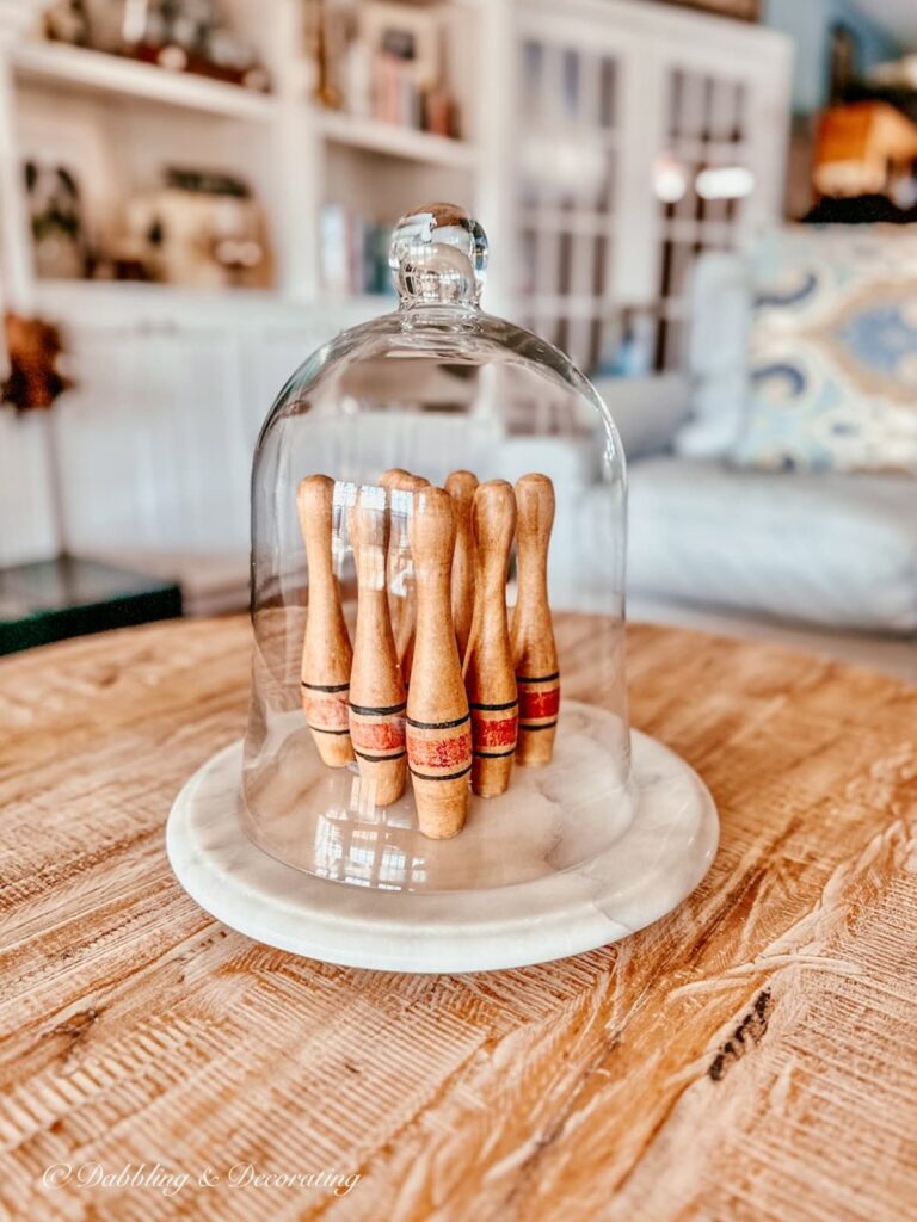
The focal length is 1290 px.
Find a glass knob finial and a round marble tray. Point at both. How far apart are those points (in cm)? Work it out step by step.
Glass knob finial: at (438, 257), depth ~ 54.2 cm
Round marble tray: at (450, 917), depth ~ 45.2 cm
Gap across the image ~ 25.7 cm
Depth gap = 54.2 - 45.2 = 9.0 cm
Straight-line distance = sqrt(gap across the image**2 + depth gap**2) = sqrt(25.7**2 + 9.0**2) = 27.2 cm
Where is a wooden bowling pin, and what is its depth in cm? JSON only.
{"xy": [437, 676], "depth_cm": 48.4}
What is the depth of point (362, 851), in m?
0.485
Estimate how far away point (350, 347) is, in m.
0.593
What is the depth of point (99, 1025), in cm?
42.4
